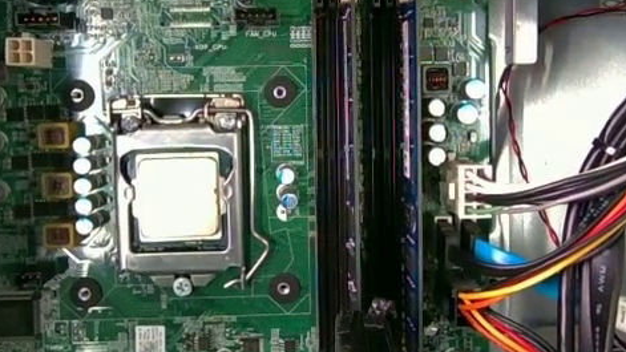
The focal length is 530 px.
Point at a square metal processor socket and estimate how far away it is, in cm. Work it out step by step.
Location: (177, 185)
Edges: (174, 152), (177, 240)
Apparent size = sqrt((177 - 174)^2 + (240 - 152)^2) = 88 px
True size ≈ 3.3 cm
Distance = focal length * true size / apparent size = 530 * 3.3 / 88 = 19.9 cm
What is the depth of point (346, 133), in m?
0.19
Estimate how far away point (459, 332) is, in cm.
20.6
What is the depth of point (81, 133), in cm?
19.5
